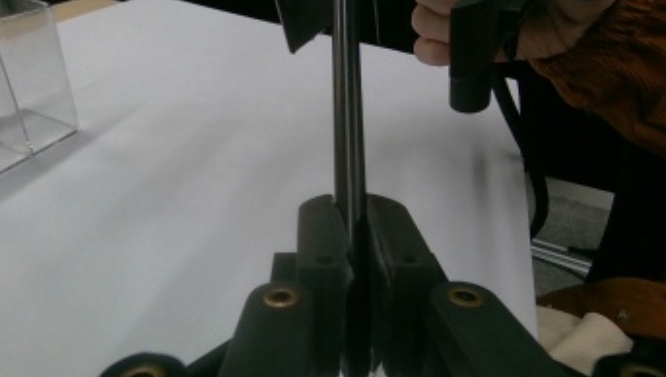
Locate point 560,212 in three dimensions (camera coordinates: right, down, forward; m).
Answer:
(0.802, 0.087, 1.529)

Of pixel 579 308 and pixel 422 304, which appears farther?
pixel 579 308

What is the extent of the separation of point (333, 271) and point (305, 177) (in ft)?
0.719

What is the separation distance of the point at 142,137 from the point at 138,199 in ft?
0.236

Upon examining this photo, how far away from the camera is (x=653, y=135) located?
1.066 ft

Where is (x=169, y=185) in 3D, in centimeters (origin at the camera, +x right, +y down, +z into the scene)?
(-10.4, -0.2, 26.2)

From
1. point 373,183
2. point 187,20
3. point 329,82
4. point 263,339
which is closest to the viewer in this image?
point 263,339

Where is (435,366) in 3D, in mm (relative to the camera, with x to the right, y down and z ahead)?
(17, 30, 70)

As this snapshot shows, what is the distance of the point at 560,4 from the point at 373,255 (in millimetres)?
250

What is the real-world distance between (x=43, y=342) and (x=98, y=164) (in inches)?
5.22

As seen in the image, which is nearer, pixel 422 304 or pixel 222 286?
pixel 422 304

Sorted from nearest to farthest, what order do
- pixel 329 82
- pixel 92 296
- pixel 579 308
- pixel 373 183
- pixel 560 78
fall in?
1. pixel 92 296
2. pixel 373 183
3. pixel 560 78
4. pixel 579 308
5. pixel 329 82

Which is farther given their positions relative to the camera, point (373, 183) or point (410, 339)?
point (373, 183)

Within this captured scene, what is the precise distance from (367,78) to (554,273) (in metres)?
1.084

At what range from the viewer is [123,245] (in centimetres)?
21.7

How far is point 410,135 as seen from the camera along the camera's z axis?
36.6 cm

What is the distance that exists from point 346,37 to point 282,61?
14.45 inches

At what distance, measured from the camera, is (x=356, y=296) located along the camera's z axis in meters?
0.088

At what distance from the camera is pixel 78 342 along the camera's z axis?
0.560 feet

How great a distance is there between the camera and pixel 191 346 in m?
0.179

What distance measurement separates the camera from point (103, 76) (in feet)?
1.190

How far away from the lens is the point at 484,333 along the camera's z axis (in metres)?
0.062

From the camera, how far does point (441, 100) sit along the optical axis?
43.4 centimetres
